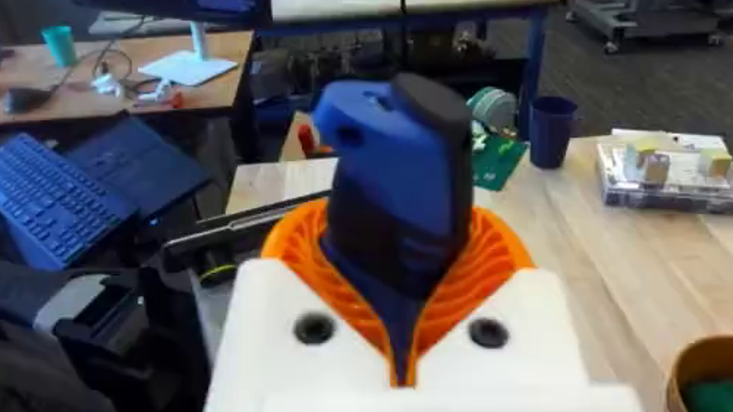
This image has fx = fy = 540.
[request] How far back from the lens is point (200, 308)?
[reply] About 29.4 cm from the camera.
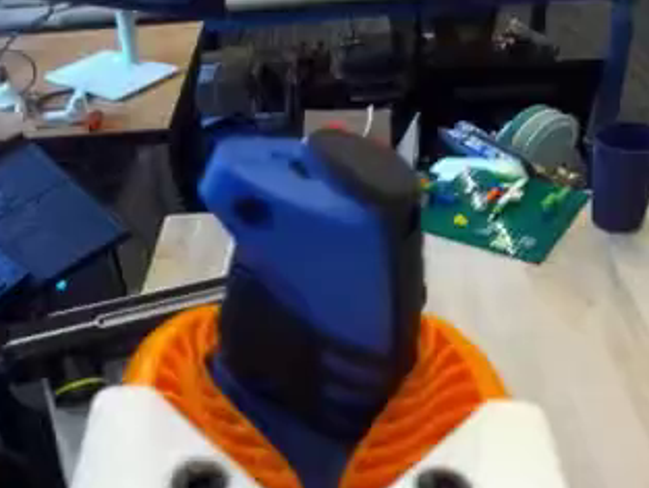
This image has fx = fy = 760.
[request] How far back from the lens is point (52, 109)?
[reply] About 151.7 cm from the camera.
